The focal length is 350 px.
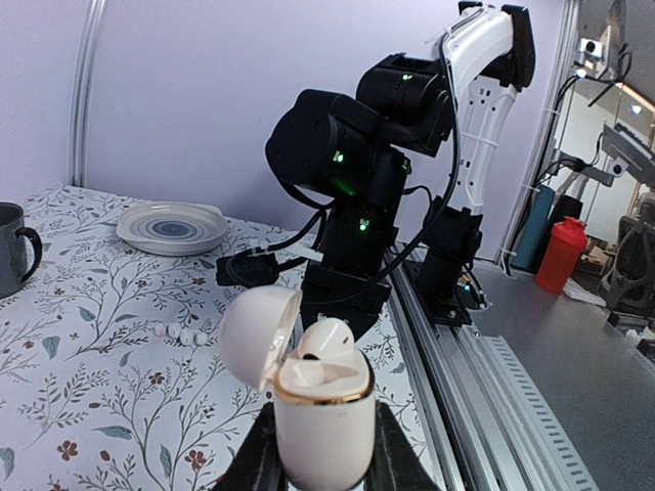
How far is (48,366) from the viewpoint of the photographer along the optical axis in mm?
226

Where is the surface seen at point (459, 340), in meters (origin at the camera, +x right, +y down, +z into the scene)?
(0.177, 0.131, 0.425)

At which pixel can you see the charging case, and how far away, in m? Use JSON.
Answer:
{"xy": [322, 409], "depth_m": 0.060}

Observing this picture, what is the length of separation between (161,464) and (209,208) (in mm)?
486

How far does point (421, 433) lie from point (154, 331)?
0.896 feet

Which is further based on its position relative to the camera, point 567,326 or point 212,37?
point 212,37

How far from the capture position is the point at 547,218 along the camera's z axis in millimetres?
716

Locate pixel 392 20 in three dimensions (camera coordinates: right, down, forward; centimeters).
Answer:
(13.3, -43.0, 58.1)

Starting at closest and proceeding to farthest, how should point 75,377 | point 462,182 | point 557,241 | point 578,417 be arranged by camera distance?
point 75,377
point 578,417
point 462,182
point 557,241

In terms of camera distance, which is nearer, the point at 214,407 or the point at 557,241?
the point at 214,407

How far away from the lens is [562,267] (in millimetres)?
650

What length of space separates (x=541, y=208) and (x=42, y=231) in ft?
3.27

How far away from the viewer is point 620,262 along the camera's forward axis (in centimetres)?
192.8

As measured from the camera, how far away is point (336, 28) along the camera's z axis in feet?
1.93

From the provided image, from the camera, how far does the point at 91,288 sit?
0.35 meters

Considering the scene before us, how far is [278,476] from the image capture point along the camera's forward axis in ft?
0.22

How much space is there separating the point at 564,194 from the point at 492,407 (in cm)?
62.5

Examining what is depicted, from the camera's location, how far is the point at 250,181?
0.70 meters
